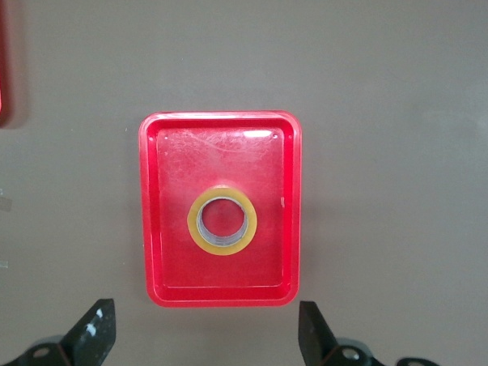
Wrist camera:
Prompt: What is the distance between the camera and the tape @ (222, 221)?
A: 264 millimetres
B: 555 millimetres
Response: B

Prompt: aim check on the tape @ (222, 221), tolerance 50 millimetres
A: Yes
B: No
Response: A

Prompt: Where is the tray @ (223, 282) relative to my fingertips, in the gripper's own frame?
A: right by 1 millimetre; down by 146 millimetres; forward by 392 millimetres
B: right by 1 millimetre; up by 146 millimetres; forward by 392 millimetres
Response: A

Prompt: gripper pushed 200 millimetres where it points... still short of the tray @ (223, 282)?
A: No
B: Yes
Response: B

